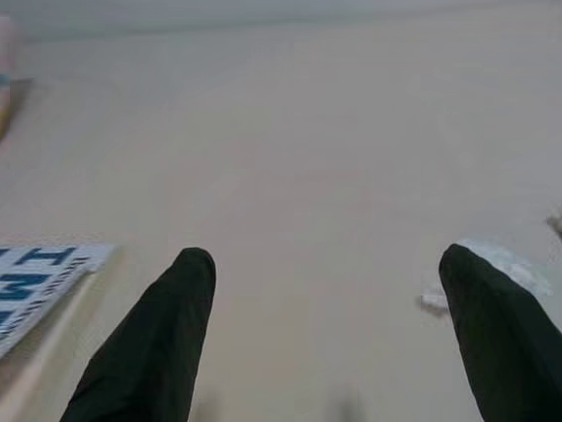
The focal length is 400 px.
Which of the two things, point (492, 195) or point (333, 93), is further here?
point (333, 93)

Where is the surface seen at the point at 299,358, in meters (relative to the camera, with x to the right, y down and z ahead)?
(0.011, 0.086, 0.234)

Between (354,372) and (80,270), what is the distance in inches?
8.07

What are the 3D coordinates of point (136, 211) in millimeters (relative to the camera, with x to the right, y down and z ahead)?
(-128, 0, 364)

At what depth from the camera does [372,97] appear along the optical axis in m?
0.502

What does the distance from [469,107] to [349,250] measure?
27.3 cm

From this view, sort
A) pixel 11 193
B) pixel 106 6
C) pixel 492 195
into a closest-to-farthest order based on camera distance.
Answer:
1. pixel 492 195
2. pixel 11 193
3. pixel 106 6

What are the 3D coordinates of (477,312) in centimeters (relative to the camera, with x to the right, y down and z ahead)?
(4.1, 2.1, 8.2)

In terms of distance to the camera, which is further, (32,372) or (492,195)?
(492,195)

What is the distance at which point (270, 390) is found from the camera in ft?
0.724

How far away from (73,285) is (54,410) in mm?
85

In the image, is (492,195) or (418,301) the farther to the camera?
(492,195)

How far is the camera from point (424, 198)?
336mm

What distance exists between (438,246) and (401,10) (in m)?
0.695

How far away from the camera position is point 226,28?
2.740ft

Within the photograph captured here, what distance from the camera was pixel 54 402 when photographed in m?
0.230

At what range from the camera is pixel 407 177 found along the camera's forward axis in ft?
1.187

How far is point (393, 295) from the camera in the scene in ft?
0.854

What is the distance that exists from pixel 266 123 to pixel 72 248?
251 millimetres

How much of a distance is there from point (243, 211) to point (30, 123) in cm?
37.4

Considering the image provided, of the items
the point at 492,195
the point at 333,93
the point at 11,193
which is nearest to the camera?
the point at 492,195

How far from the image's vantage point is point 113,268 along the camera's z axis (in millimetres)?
309

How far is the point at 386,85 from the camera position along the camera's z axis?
1.728 ft
